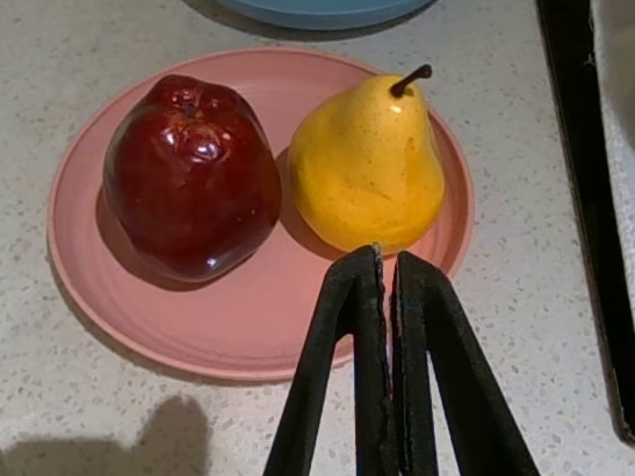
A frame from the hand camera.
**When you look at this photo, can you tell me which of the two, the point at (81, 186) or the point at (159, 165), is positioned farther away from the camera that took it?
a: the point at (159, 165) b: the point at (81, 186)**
b

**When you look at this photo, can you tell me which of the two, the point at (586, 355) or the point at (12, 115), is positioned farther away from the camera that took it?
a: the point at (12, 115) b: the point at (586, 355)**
a

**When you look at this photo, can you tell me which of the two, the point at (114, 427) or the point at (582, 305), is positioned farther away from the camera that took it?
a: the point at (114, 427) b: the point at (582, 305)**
b

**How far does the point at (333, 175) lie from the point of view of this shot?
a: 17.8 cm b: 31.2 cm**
b

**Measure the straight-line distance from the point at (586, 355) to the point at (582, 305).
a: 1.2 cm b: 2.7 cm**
b

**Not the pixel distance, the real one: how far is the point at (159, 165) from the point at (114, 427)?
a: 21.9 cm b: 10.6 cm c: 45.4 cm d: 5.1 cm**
b

